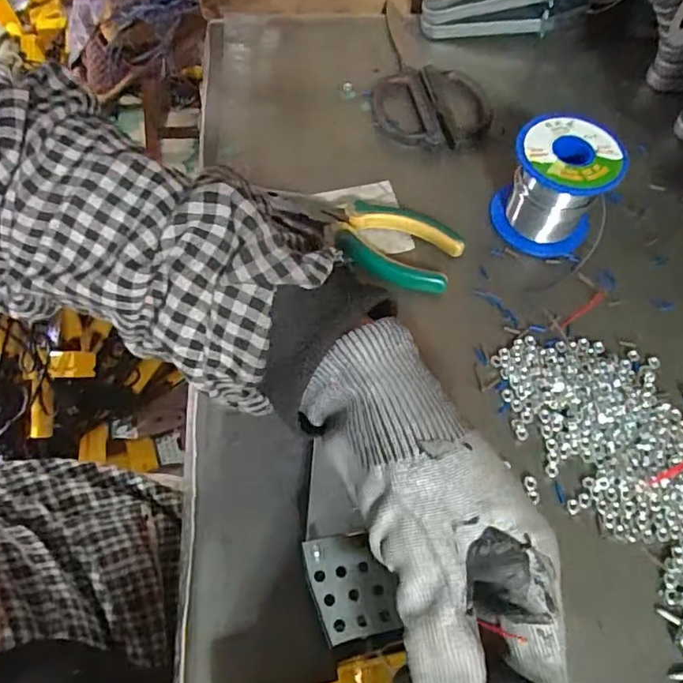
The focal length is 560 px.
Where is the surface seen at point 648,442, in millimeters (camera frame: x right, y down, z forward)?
(170, 56, 311)

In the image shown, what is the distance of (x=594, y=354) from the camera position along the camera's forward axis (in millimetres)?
335

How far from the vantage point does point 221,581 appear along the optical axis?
0.913ft

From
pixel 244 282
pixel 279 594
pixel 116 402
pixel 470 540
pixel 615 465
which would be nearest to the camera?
pixel 470 540

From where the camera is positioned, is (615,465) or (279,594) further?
(615,465)

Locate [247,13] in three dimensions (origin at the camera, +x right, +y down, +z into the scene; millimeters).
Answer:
(-82, -288, 481)

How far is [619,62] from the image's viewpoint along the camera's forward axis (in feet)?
1.520

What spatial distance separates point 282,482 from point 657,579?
0.638 ft

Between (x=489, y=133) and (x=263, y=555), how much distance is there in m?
0.322

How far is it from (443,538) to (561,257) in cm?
25.0

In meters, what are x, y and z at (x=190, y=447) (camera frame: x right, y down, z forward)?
(-0.082, 0.058, 0.311)

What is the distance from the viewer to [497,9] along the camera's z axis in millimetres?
435

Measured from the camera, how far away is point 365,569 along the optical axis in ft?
0.837

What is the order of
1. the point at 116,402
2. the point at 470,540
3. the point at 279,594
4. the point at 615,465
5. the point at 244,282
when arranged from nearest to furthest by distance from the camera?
1. the point at 470,540
2. the point at 244,282
3. the point at 279,594
4. the point at 615,465
5. the point at 116,402

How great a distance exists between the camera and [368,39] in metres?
0.451

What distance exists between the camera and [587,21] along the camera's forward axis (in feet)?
1.474

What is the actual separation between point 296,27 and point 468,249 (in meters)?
0.262

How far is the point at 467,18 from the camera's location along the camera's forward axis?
0.443m

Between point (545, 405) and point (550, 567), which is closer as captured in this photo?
point (550, 567)

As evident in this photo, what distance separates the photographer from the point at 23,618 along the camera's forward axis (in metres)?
0.314

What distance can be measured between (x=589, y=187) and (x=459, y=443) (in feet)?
0.662

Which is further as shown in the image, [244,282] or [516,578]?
[244,282]

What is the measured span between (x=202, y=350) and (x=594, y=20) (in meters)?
0.433
